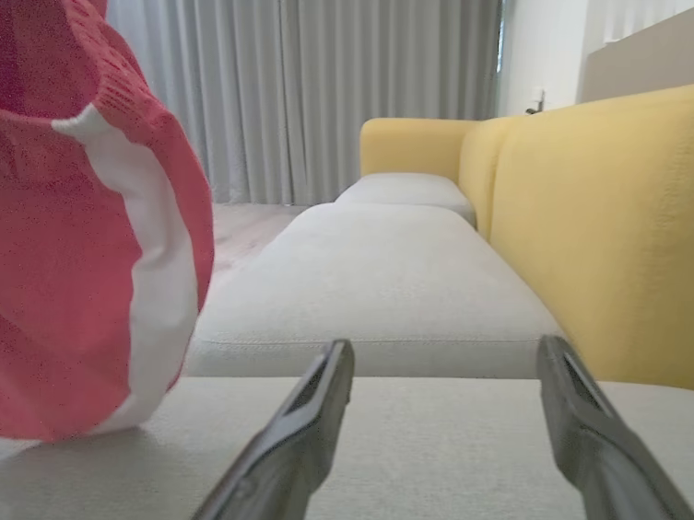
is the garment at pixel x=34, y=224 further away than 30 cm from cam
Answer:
No.
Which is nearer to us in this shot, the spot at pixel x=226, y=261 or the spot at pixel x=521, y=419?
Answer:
The spot at pixel x=521, y=419.
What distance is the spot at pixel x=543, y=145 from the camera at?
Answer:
Approximately 97.6 cm.
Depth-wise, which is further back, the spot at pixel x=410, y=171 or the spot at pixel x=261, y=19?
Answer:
The spot at pixel x=261, y=19.
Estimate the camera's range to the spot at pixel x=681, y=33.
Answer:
Approximately 95.7 cm.
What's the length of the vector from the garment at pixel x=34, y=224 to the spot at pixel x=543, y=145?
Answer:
Approximately 95.8 cm.
